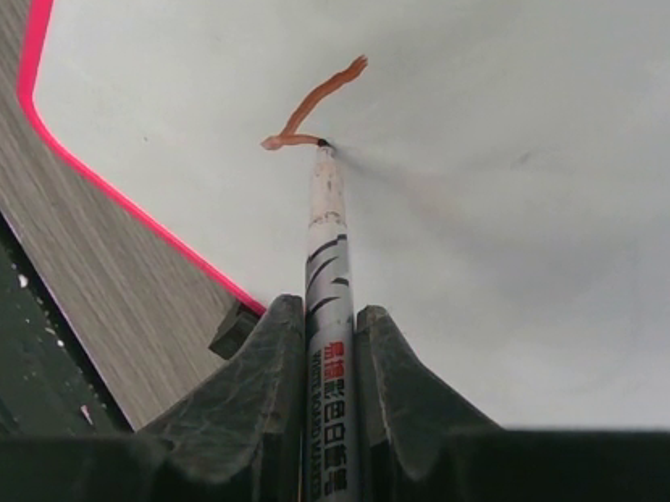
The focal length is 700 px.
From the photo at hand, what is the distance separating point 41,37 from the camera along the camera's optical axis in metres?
0.21

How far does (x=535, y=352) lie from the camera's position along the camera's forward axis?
205 millimetres

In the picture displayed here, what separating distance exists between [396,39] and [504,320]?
3.64 inches

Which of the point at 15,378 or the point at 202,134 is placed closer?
the point at 202,134

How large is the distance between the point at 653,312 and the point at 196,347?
0.20 metres

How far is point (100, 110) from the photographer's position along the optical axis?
0.723 ft

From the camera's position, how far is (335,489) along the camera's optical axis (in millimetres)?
105

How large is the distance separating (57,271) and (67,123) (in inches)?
3.25

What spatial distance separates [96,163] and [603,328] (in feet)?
0.58

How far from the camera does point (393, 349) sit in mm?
113

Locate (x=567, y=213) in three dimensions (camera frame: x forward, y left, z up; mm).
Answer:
(158, -53, 8)

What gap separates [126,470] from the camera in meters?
0.04

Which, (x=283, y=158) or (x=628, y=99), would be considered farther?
(x=283, y=158)

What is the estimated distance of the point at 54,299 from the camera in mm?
300

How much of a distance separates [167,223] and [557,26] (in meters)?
0.17

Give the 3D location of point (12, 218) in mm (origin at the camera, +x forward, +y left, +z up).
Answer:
(287, 132, 13)

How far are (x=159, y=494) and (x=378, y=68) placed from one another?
0.410ft

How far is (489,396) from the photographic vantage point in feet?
0.78

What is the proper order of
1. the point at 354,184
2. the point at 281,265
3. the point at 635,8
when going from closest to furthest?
the point at 635,8, the point at 354,184, the point at 281,265

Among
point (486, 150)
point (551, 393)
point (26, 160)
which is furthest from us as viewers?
point (26, 160)

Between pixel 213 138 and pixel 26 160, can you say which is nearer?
pixel 213 138

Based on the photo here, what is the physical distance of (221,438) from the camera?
3.15 inches

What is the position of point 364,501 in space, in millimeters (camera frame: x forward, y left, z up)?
(103, -4, -36)
